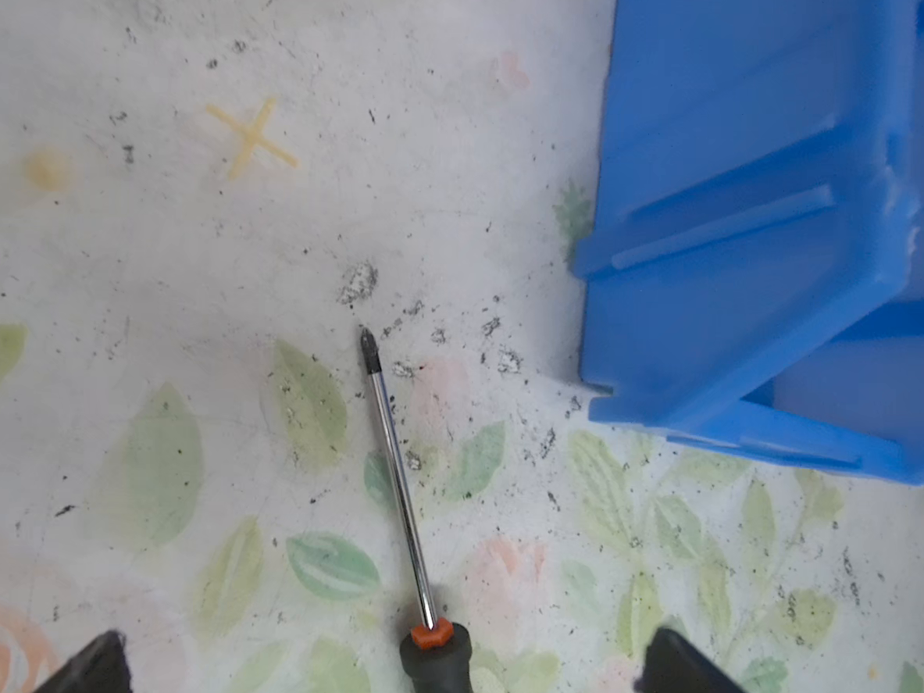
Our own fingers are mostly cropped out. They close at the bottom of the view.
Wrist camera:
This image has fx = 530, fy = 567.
Distance from the end of the fingers to the bin @ [796, 157], please. Roughly is fine. -> 6 in from the fingertips.
Along the gripper's pointing direction, how far is the fingertip plane from the screwdriver @ [411, 555]? Roughly is fine. -> Roughly 3 in.
